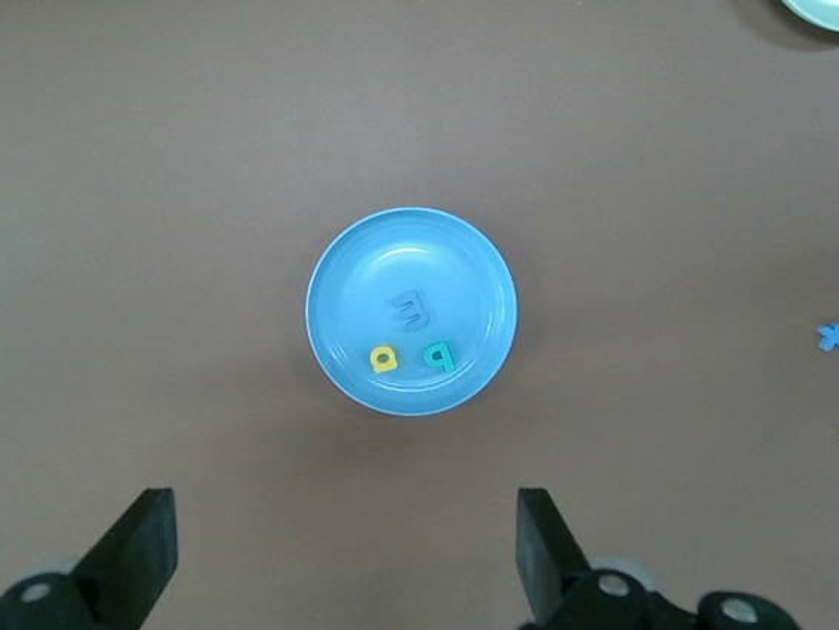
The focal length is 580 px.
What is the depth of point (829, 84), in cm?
54.4
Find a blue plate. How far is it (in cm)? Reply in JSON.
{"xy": [412, 297], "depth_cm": 56.0}
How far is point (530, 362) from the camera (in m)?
0.57
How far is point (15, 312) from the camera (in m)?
0.57
